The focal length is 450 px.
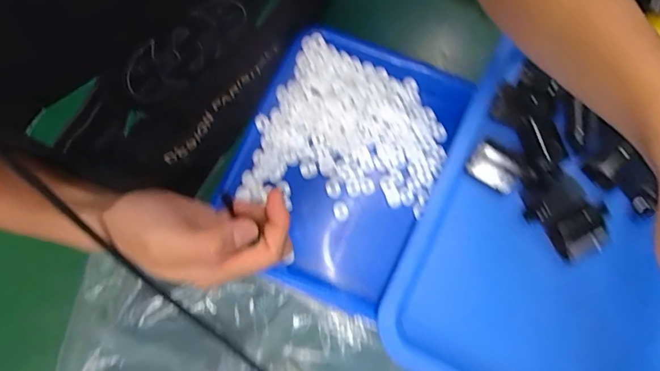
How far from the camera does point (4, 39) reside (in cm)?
24.5

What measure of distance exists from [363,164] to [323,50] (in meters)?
0.124

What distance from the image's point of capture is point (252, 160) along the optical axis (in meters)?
0.427

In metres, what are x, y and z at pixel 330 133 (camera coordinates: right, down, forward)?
(0.001, -0.051, 0.437)

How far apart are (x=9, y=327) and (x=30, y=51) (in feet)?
6.083

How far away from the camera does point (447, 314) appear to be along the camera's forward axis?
15.35 inches

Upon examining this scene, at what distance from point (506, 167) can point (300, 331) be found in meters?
0.233

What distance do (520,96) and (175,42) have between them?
1.019ft

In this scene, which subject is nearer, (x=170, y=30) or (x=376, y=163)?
(x=170, y=30)

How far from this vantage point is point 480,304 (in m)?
0.394

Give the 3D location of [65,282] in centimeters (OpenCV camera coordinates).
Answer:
(-108.2, 39.8, 184.2)

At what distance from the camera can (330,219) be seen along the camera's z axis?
425mm

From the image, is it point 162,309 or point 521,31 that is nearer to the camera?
point 521,31

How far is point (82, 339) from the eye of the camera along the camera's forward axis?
392 mm

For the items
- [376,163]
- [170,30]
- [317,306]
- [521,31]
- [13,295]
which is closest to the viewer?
[170,30]

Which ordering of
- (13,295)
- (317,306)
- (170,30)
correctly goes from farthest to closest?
(13,295) > (317,306) > (170,30)

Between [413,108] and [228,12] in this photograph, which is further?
[413,108]

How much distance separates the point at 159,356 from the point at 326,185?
207 mm

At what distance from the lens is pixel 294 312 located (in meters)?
0.391

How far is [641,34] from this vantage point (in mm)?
265

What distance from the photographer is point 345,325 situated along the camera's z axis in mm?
394

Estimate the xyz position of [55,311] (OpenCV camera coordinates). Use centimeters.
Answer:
(-106.8, 48.9, 175.4)

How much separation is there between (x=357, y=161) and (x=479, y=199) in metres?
0.118
